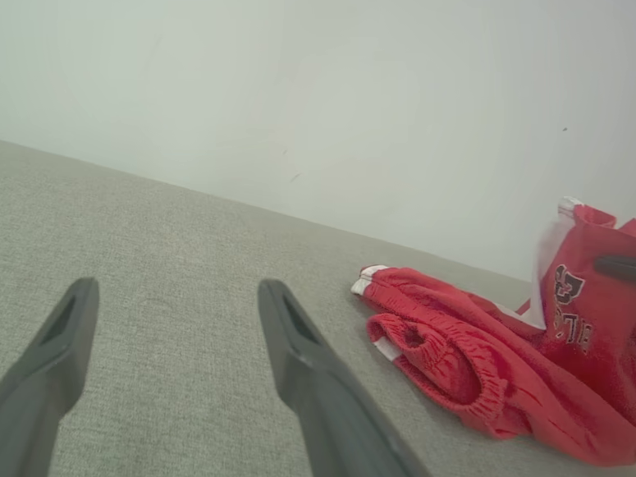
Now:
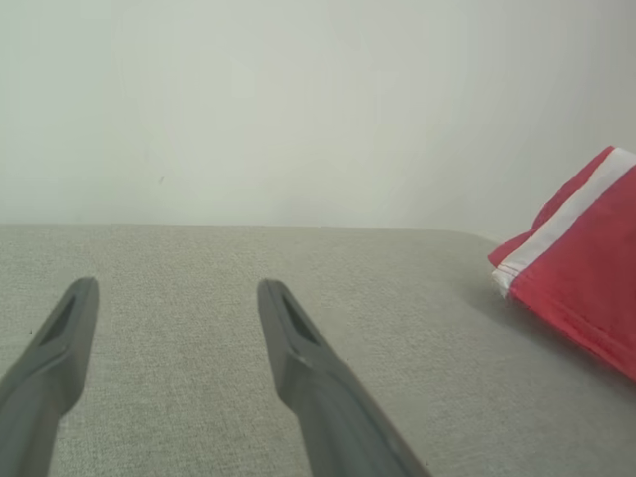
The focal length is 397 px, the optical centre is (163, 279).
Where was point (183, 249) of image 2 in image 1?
[320, 237]
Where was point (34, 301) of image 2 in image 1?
[209, 241]
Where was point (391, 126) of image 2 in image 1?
[535, 179]
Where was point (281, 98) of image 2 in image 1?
[432, 129]
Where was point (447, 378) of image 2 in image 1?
hidden
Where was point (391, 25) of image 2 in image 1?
[561, 82]
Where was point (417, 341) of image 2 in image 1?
hidden
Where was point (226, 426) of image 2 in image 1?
[351, 363]
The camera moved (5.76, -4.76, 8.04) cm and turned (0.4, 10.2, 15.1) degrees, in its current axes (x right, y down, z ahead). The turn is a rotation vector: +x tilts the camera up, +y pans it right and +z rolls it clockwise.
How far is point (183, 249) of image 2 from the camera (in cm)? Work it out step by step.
Match in image 1: (320, 237)
Lens distortion: small
With the camera's turn undone = (320, 237) rotated by (-0.4, -10.2, -15.1) degrees = (229, 213)
Parallax in x = 229 - 183 = 46 px
Pixels from centre = 229 - 163 = 66 px
Depth = (focal length * move right - pixels from centre * move ahead) / parallax = (397 * 5.76 - 66 * 8.04) / 46 = (2286.72 - 530.64) / 46 = 1756.08 / 46 = 38.2 cm
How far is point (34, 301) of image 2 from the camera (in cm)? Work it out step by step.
Match in image 1: (209, 241)
Lens distortion: small
With the camera's turn undone = (209, 241) rotated by (-0.4, -10.2, -15.1) degrees = (128, 242)
Parallax in x = 128 - 34 = 94 px
Pixels from centre = 128 - 163 = -35 px
Depth = (focal length * move right - pixels from centre * move ahead) / parallax = (397 * 5.76 - (-35) * 8.04) / 94 = (2286.72 - (-281.4)) / 94 = 2568.12 / 94 = 27.3 cm
